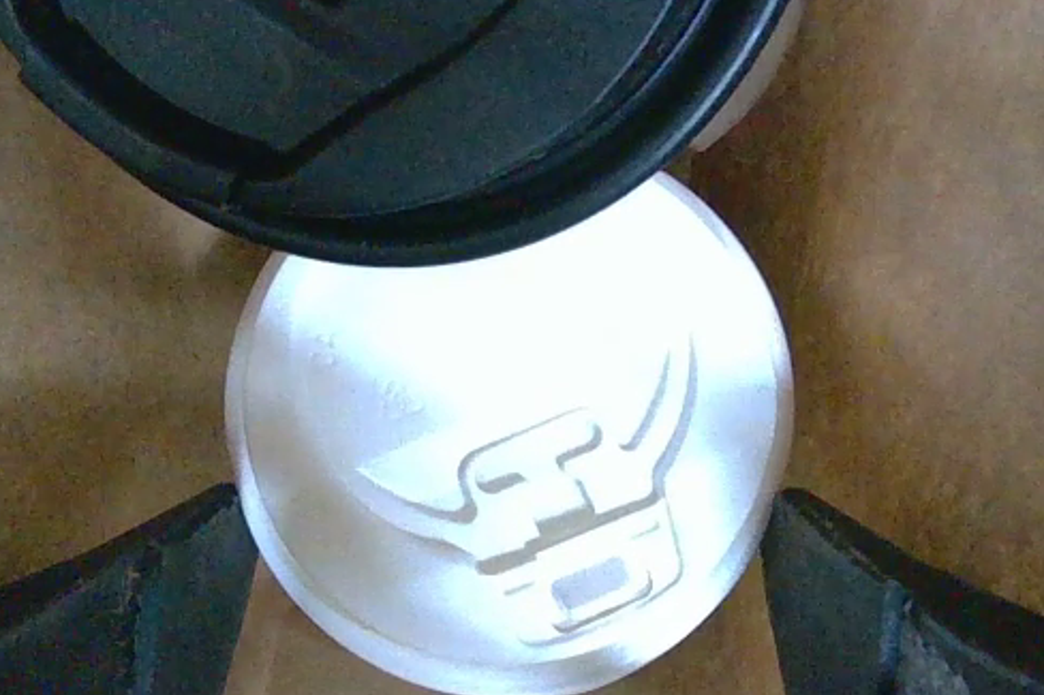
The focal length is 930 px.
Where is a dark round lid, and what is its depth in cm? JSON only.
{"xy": [390, 60], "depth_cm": 10.1}
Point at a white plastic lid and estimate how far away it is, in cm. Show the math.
Location: (510, 413)
Edges: (246, 513), (790, 398)
Size in the image = √((790 − 246)² + (513 − 398)²) = 556 px
True size ≈ 8.2 cm
Depth = focal length × true size ÷ size in the image = 930 × 8.2 ÷ 556 = 13.7 cm
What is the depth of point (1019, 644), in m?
0.082
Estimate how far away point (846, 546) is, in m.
0.113
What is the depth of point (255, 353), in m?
0.138
